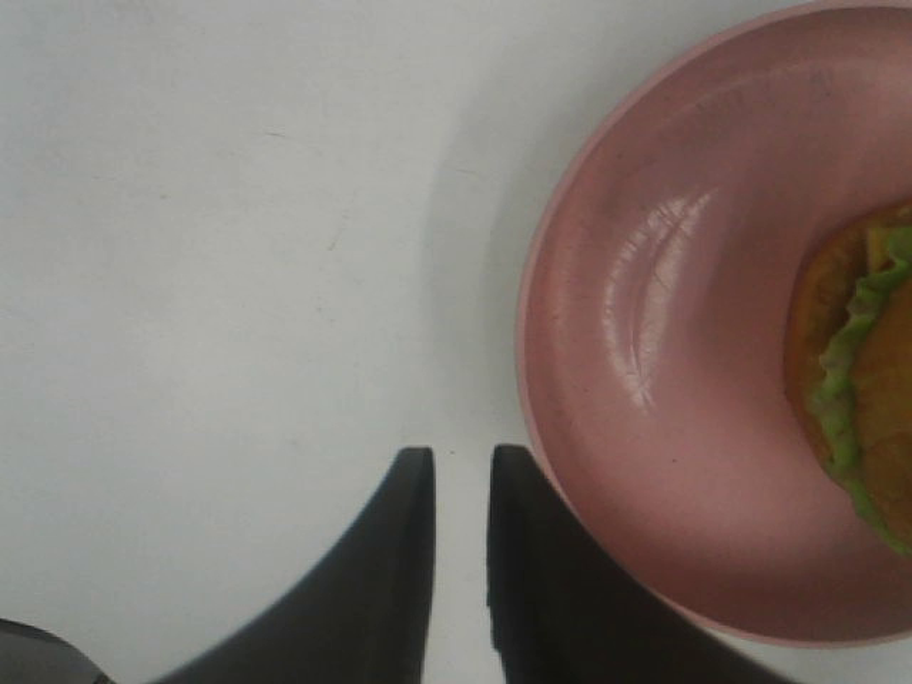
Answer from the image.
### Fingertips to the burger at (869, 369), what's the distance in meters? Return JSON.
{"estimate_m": 0.133}

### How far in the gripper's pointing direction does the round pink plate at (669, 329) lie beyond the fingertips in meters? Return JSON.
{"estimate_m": 0.134}

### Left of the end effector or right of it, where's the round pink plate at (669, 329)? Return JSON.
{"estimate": "right"}

